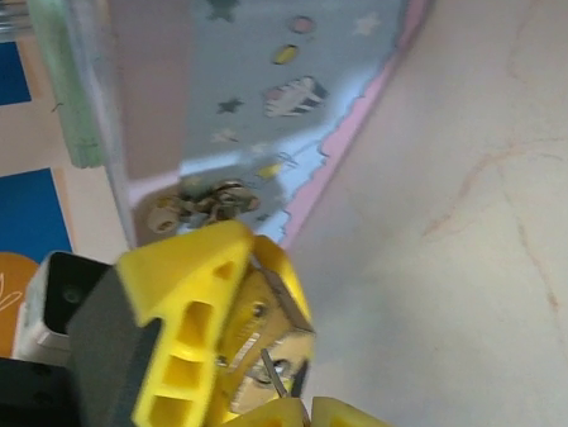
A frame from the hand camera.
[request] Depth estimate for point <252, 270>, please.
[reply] It's about 13.4 centimeters away.
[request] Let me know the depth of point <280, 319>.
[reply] Point <280, 319> sits about 13.0 centimeters away.
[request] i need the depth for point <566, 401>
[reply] That's 10.8 centimeters.
